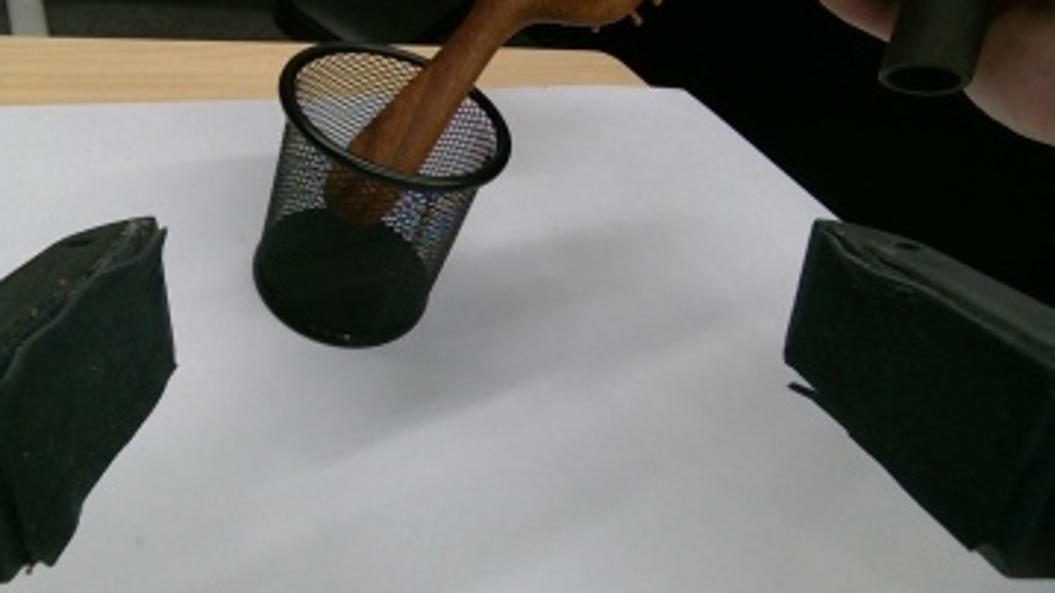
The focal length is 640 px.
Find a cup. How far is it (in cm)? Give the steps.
Position in the image: (345, 274)
Endpoints: (279, 151), (450, 244)
Apparent span = √((450 − 279)² + (244 − 151)²) = 195 px
Real span ≈ 7.4 cm
Depth = focal length × real span / apparent span = 640 × 7.4 / 195 = 24.3 cm
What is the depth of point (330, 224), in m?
0.23
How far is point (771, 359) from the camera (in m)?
0.37
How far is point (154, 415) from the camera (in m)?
0.23
